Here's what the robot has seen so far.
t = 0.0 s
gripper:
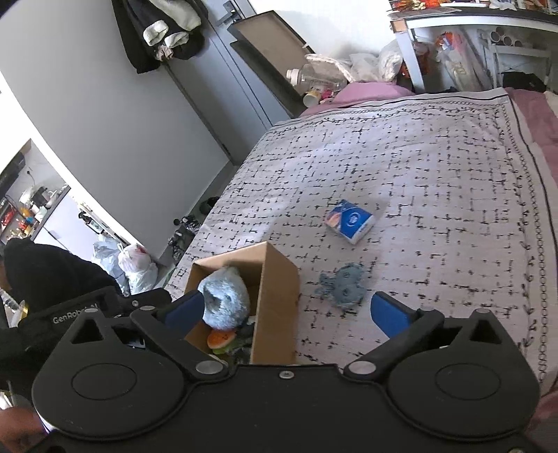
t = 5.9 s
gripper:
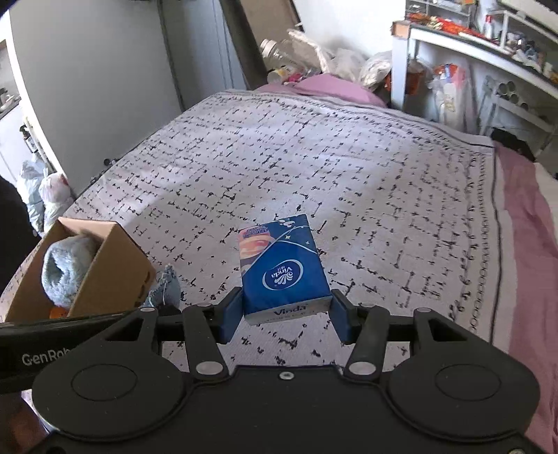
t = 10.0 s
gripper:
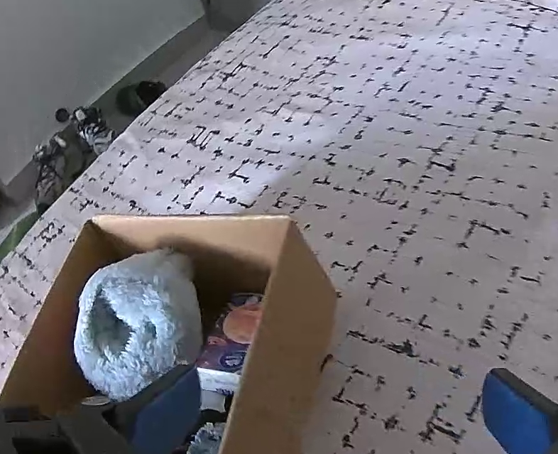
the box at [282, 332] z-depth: 261 mm
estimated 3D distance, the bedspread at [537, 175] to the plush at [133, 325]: 301 mm
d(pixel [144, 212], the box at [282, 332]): 267 mm
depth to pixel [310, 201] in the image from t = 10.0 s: 424 mm
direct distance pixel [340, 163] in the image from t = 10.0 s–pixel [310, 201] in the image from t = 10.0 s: 45 mm
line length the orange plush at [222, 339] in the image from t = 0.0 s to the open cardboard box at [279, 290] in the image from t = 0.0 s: 128 mm
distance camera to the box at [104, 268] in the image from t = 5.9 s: 210 mm
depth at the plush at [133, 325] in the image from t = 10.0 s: 297 mm
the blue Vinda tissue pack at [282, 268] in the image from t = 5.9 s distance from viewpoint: 140 mm
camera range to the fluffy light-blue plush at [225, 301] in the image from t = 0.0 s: 354 mm
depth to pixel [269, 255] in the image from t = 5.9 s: 148 mm
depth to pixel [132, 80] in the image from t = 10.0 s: 1610 mm
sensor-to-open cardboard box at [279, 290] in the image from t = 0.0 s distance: 334 mm
